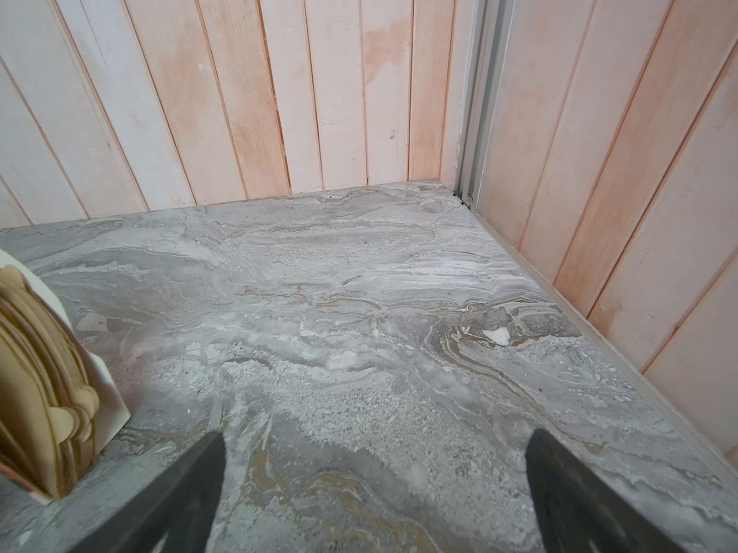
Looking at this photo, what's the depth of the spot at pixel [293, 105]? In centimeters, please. 41.7 centimeters
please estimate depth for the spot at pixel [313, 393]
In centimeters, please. 22.6 centimeters
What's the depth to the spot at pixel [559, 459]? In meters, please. 0.078 meters
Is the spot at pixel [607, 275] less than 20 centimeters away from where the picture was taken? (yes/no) no
